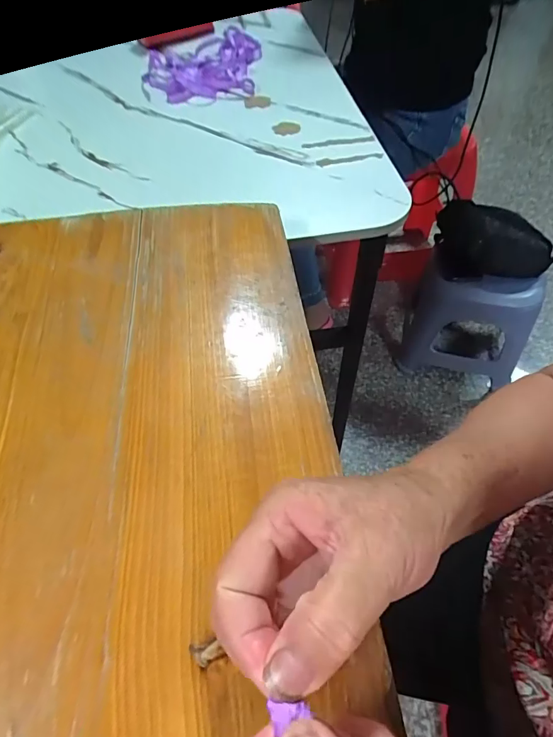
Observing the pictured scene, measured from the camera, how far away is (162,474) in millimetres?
277

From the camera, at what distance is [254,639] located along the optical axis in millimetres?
155

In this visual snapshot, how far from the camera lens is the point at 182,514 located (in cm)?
26.2

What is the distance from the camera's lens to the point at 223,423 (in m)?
0.30

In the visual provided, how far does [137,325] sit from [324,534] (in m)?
0.24

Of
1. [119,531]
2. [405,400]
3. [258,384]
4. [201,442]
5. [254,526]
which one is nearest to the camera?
[254,526]

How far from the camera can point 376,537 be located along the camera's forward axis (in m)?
0.16

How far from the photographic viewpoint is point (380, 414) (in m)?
1.16

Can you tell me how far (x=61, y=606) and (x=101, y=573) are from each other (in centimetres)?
2.4

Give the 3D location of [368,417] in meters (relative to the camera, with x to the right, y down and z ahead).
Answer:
(0.248, 0.132, 1.155)

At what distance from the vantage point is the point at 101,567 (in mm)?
245

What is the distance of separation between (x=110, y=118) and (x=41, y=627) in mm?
787

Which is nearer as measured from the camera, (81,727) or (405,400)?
(81,727)

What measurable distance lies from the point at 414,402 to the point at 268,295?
2.994ft

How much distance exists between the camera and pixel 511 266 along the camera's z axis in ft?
3.35

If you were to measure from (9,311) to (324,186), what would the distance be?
1.434ft

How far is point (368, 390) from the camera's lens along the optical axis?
121.3 centimetres

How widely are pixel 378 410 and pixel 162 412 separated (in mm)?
941

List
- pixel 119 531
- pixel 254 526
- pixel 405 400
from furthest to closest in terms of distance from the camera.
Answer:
1. pixel 405 400
2. pixel 119 531
3. pixel 254 526

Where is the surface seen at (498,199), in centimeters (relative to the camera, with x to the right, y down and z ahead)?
(93.0, -70.9, 178.8)

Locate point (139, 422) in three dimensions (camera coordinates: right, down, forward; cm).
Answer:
(-9.6, 3.8, 29.9)

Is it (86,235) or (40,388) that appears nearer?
(40,388)

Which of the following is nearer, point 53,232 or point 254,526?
point 254,526
